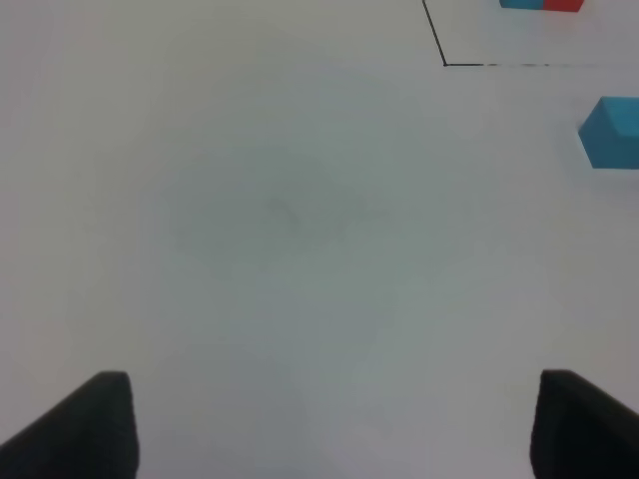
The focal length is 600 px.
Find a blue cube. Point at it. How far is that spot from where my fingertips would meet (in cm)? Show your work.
Where the fingertips would meet: at (341, 390), depth ≈ 12.4 cm
Blue cube: at (609, 134), depth ≈ 44.7 cm
Forward = object depth − fingertip depth = 44.7 − 12.4 = 32.3 cm
Right of the fingertips ≈ 20.5 cm
Down from the fingertips ≈ -11.0 cm
Straight-line distance = √(forward² + right² + down²) = √(32.3² + 20.5² + (-11.0)²) = 39.8 cm
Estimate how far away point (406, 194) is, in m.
0.437
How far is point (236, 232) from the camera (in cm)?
40.2
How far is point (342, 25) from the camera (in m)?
0.547
